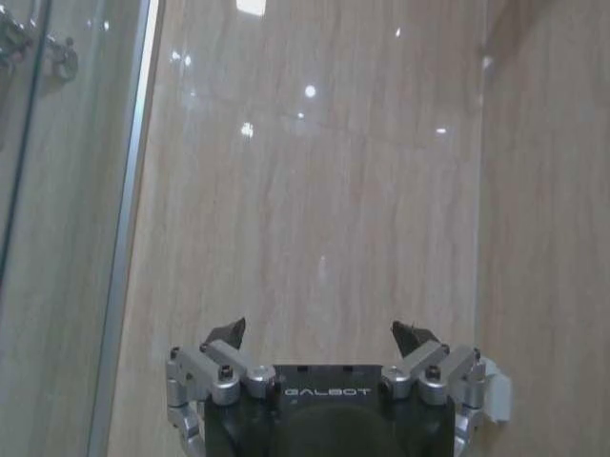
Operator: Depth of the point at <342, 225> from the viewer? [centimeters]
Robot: The depth is 90.8 centimeters.
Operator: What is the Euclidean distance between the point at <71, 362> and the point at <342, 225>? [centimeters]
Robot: Somewhere around 69.8 centimeters.
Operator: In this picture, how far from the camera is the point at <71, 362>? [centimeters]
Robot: Roughly 65.9 centimeters.
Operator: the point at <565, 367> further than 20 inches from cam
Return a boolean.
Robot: True
